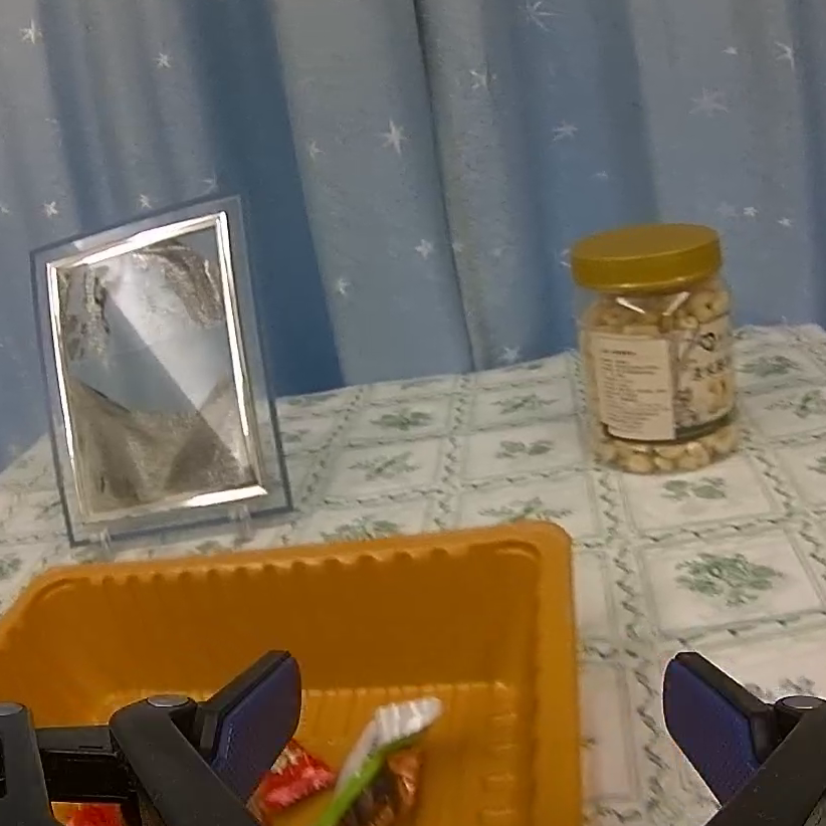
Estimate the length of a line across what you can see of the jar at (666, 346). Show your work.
Physical size ≈ 9.4 cm
Endpoints: (580, 356), (731, 340)
Size in the image = √((731 - 580)² + (356 - 340)²) = 152 px
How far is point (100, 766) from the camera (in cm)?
8.1
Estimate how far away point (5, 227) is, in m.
0.671
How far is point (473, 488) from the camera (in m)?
0.487
